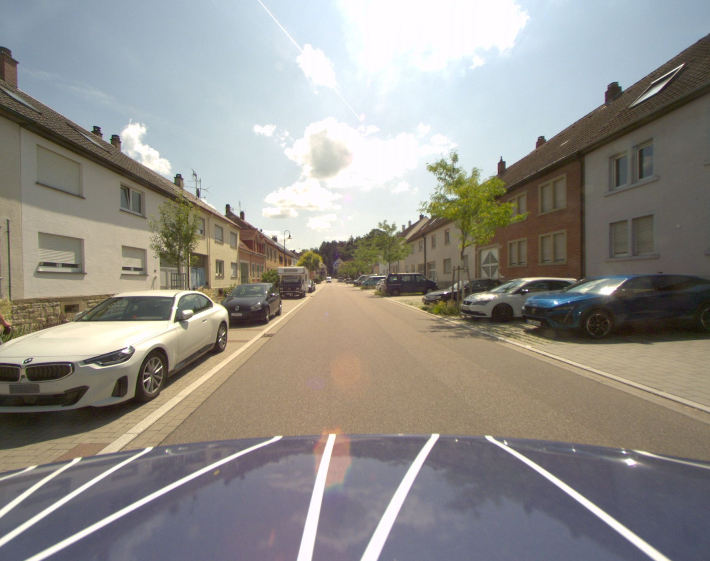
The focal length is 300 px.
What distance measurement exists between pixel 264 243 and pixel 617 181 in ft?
112

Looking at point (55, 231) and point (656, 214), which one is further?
point (656, 214)

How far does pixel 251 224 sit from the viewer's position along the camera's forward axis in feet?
159

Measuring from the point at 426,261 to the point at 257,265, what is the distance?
2105 cm

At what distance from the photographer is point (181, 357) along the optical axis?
4.66m

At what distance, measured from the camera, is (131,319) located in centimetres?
538

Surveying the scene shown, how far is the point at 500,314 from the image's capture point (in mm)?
10468

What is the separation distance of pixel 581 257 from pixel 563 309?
33.2 ft

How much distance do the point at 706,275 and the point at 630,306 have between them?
5.90 m

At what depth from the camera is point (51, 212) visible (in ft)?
32.1

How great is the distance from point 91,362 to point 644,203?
17.4 meters

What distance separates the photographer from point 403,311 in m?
15.1

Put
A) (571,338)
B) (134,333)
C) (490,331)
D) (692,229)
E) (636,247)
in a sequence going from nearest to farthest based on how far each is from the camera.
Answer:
1. (134,333)
2. (571,338)
3. (490,331)
4. (692,229)
5. (636,247)

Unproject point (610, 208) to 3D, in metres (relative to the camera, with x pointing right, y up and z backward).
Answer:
(10.97, 3.13, -14.14)

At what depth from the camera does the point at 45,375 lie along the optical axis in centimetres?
299

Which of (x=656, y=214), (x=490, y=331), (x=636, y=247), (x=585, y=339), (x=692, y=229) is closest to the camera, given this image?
(x=585, y=339)

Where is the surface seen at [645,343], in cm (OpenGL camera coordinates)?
(652, -143, -744)

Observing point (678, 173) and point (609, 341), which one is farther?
point (678, 173)

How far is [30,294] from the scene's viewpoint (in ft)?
29.2

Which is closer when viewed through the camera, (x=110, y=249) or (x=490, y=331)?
(x=490, y=331)

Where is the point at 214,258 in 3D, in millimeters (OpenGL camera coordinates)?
(-11179, 1703, -23223)

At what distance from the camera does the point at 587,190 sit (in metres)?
15.3

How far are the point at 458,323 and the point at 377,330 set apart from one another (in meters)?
3.29
